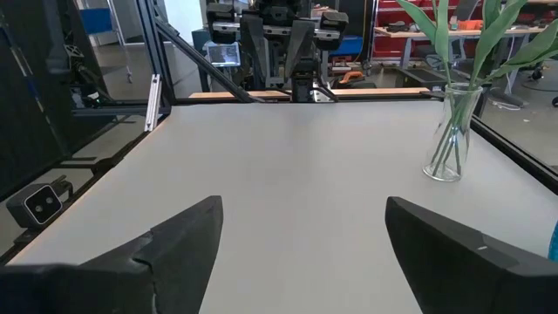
Prompt: How far does point [92, 155] lie from the point of view of this shot, in cm? Just the number.
Response: 230.6

Prompt: In this picture, how far from the camera is point [461, 276], in cm? Just the number.
Response: 6.8

Prompt: If I'm looking through this camera, how far away is point [313, 105], in cm? Just the number.
Response: 74.0

Prompt: Compare the depth of point [540, 173] and point [85, 42]. Which is farther?
Response: point [85, 42]

Prompt: So how far is point [92, 155] from point [85, 42], in cm? Just the number.
Response: 108.0

Prompt: Which one is closer to the lens, point [380, 101] or point [321, 147], in this image?
Response: point [321, 147]

Prompt: Measure how far point [380, 101] and point [321, 147] are from each other. Give it in cm. Just the number.
Response: 29.4

